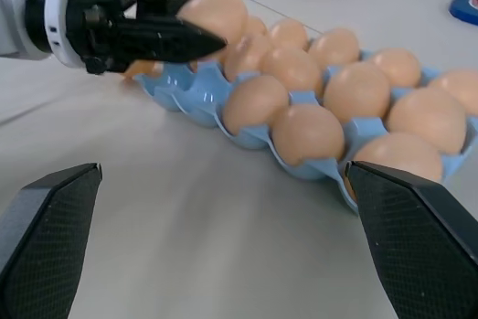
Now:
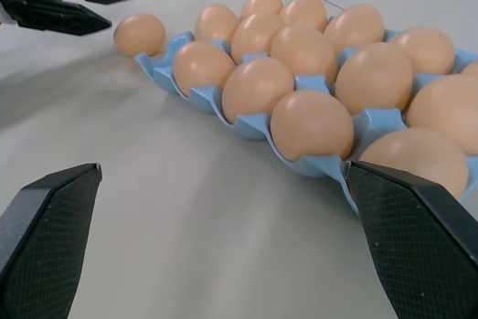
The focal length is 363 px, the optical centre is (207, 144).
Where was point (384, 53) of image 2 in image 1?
[364, 71]
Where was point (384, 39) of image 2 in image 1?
[360, 58]
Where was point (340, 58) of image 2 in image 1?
[325, 76]
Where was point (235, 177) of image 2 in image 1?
[239, 184]
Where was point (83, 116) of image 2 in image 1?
[86, 133]
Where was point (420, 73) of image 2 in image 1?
[394, 87]
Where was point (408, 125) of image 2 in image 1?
[389, 131]
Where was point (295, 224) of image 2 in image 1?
[299, 221]
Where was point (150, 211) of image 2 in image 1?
[165, 217]
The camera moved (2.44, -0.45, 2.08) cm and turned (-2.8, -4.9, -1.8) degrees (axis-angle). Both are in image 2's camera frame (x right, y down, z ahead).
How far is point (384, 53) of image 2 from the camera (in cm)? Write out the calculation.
In image 1: (364, 71)
Lens distortion: small
With the camera's turn undone = (364, 71) rotated by (2.8, 4.9, 1.8) degrees = (407, 55)
Disparity in x = 407 - 384 = 23 px
Pixels from centre = 407 - 207 = 200 px
Depth = (focal length * move right - pixels from centre * move ahead) / disparity = (363 * 2.44 - 200 * 2.08) / 23 = (885.72 - 416) / 23 = 469.72 / 23 = 20.4 cm
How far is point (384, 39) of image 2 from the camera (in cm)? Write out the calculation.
In image 1: (360, 58)
Lens distortion: small
With the camera's turn undone = (360, 58) rotated by (2.8, 4.9, 1.8) degrees = (403, 41)
Disparity in x = 403 - 384 = 19 px
Pixels from centre = 403 - 207 = 196 px
Depth = (focal length * move right - pixels from centre * move ahead) / disparity = (363 * 2.44 - 196 * 2.08) / 19 = (885.72 - 407.68) / 19 = 478.04 / 19 = 25.2 cm
